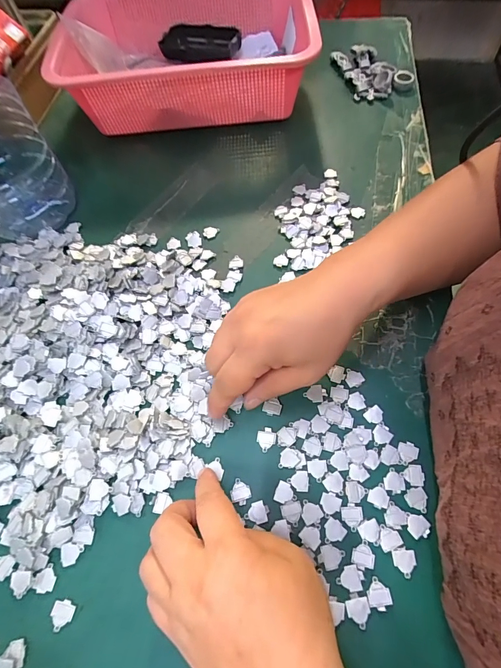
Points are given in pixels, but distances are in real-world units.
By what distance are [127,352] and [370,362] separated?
0.205 metres

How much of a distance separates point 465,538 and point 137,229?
0.374 m

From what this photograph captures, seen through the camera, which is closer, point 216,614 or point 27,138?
point 216,614

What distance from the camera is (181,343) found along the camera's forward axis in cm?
30.3

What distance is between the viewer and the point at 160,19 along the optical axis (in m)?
0.491

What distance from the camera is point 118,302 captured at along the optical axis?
1.014 feet

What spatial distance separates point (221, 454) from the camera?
10.15 inches

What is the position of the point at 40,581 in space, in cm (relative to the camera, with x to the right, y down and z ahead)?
(-13.9, 16.4, 23.0)

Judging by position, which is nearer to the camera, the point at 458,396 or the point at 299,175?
the point at 458,396

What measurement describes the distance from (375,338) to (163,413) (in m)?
0.186

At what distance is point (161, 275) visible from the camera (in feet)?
1.095

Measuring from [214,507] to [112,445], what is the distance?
101 mm

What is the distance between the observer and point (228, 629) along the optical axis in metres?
0.161

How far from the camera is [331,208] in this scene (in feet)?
1.200

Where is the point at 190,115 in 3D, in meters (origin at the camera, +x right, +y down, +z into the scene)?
(-0.071, -0.259, 0.424)

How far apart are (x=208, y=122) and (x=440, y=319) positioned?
355 millimetres

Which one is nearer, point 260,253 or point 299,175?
point 260,253

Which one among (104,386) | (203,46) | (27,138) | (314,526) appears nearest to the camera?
(314,526)

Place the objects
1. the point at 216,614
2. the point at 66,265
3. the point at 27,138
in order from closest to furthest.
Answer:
the point at 216,614 → the point at 66,265 → the point at 27,138

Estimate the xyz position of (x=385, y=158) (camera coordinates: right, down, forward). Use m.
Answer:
(0.157, -0.203, 0.406)

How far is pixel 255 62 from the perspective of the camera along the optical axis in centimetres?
36.1

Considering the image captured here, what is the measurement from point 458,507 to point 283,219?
292mm

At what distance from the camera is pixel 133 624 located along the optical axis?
0.709ft
